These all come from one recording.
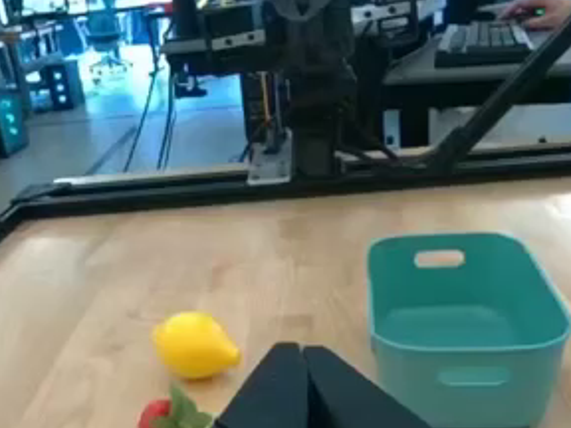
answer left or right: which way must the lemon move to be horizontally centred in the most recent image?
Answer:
Right.
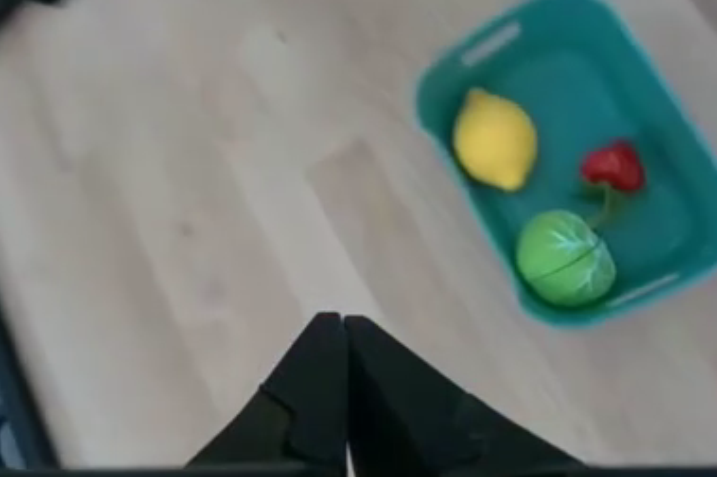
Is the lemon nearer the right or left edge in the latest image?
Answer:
Right.
